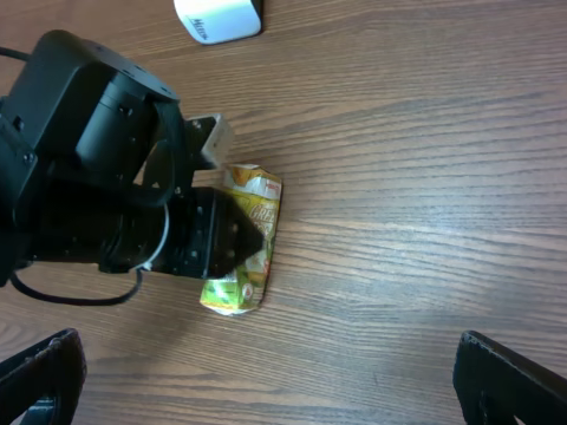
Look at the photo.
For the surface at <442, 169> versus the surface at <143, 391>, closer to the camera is the surface at <442, 169>.
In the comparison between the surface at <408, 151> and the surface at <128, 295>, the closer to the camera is the surface at <408, 151>.
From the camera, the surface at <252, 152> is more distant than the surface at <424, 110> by 55 mm.
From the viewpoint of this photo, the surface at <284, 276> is 382 mm away.
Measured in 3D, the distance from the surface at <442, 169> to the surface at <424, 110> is 60 mm.
